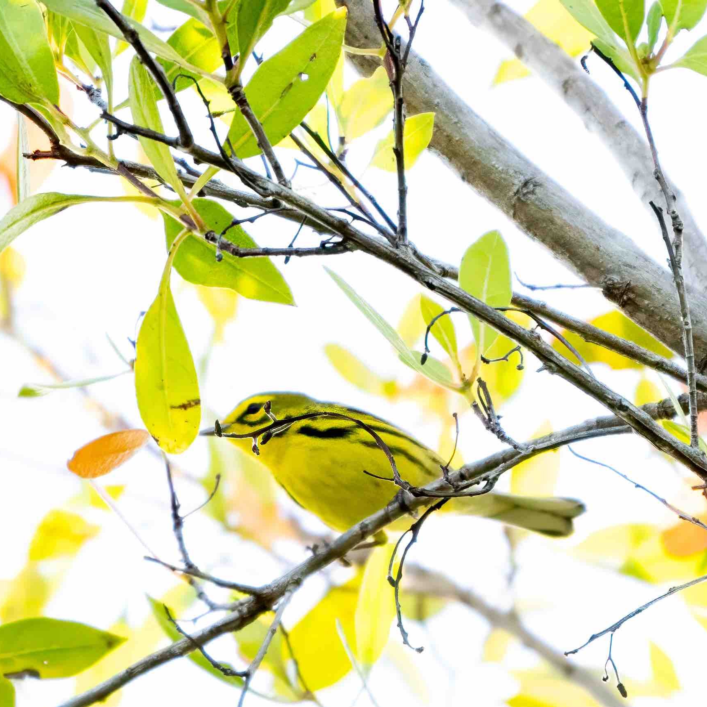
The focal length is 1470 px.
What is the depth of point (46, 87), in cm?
42.8
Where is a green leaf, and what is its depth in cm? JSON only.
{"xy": [22, 225], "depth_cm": 43.5}
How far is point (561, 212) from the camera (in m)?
0.547
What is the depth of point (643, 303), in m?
0.531
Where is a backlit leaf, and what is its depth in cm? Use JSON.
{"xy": [166, 376], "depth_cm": 46.8}
